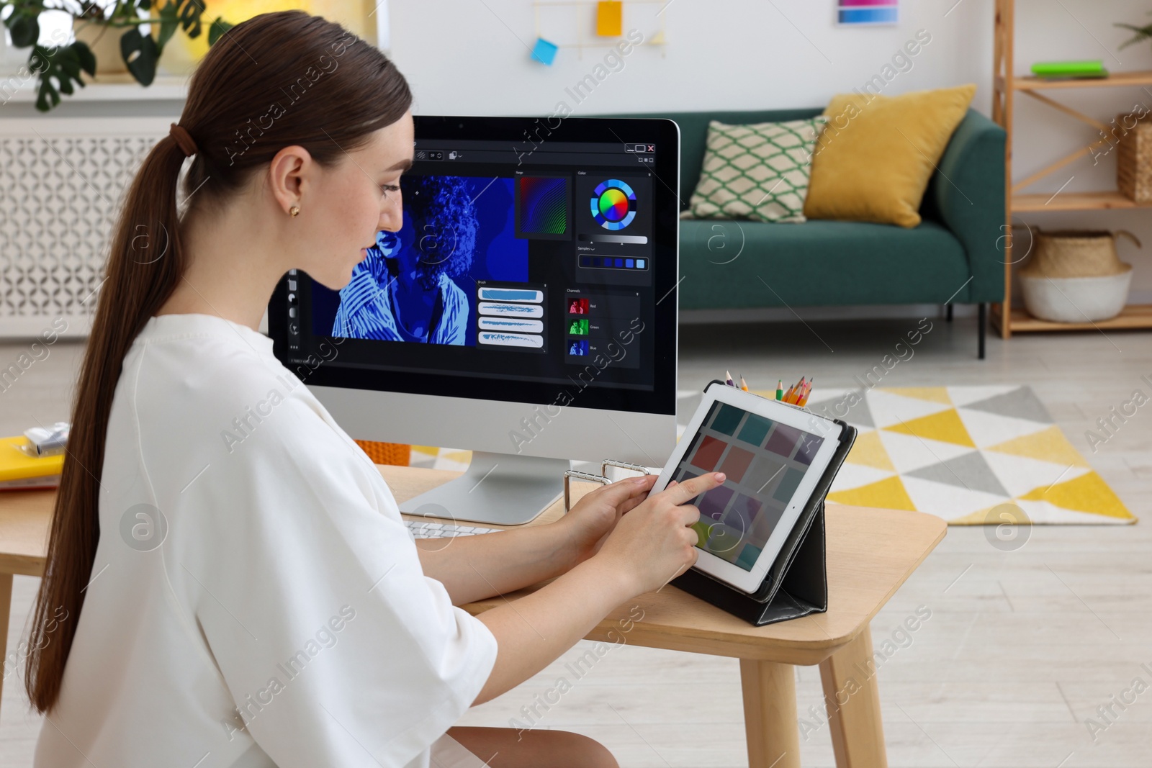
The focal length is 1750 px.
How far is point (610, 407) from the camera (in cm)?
217.4
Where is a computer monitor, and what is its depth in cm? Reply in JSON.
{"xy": [507, 310], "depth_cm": 220.8}
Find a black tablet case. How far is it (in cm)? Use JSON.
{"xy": [789, 566], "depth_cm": 189.3}
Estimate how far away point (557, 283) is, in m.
2.18
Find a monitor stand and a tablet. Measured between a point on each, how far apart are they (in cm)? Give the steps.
Monitor stand: at (495, 491), depth ≈ 226.7 cm
Tablet: at (754, 478), depth ≈ 188.4 cm
Difference across the image ≈ 29.9 cm
Depth difference = 226.7 − 188.4 = 38.3 cm
Total distance = √(difference across the image² + depth difference²) = √(29.9² + 38.3²) = 48.6 cm
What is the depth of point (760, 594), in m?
1.85
